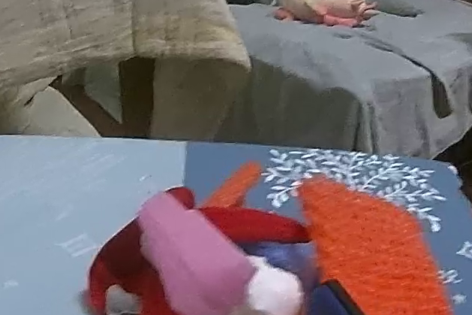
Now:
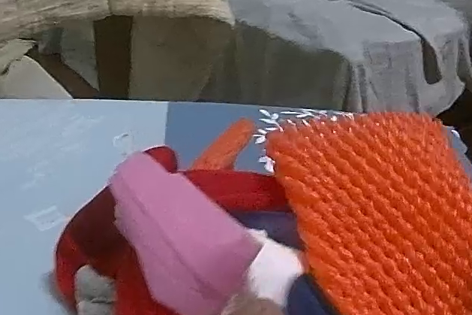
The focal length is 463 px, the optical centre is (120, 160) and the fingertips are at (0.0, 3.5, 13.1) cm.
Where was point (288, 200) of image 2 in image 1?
[291, 232]
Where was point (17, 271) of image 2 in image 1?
[49, 289]
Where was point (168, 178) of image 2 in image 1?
[185, 213]
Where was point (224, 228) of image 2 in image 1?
[229, 254]
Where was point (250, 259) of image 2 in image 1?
[248, 279]
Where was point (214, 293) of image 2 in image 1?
[220, 305]
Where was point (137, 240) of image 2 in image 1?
[159, 263]
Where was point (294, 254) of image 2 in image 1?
[291, 276]
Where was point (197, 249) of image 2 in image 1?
[207, 270]
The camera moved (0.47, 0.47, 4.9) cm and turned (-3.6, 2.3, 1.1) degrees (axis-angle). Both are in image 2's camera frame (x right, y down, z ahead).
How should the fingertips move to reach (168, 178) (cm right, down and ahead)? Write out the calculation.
Same point in image 1: (185, 213)
Lens distortion: small
Without the rotation = (185, 213) rotated by (3.6, -2.3, -1.1) degrees = (167, 182)
Disparity in y = 182 - 178 = 4 px, too small to triangulate
Estimated depth ≈ 21.5 cm
Right of the camera = (x - centre x) · depth / focal length = (168 - 120) · 21.5 / 463 = 2.2 cm
Down from the camera = (y - centre y) · depth / focal length = (178 - 160) · 21.5 / 463 = 0.8 cm
From the fingertips = (right, down, depth) - fingertips = (2.2, 0.8, 21.5) - (0.0, 3.5, 13.1) = (2.2, -2.7, 8.4) cm
Between the fingers? no
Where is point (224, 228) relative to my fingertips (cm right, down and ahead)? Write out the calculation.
Same point in image 1: (229, 254)
Lens distortion: too large to triangulate
Estimated depth ≈ 17.5 cm
Right of the camera = (x - centre x) · depth / focal length = (224 - 120) · 17.5 / 463 = 3.9 cm
Down from the camera = (y - centre y) · depth / focal length = (228 - 160) · 17.5 / 463 = 2.6 cm
From the fingertips = (right, down, depth) - fingertips = (3.9, 2.6, 17.5) - (0.0, 3.5, 13.1) = (3.9, -0.9, 4.4) cm
Between the fingers? no
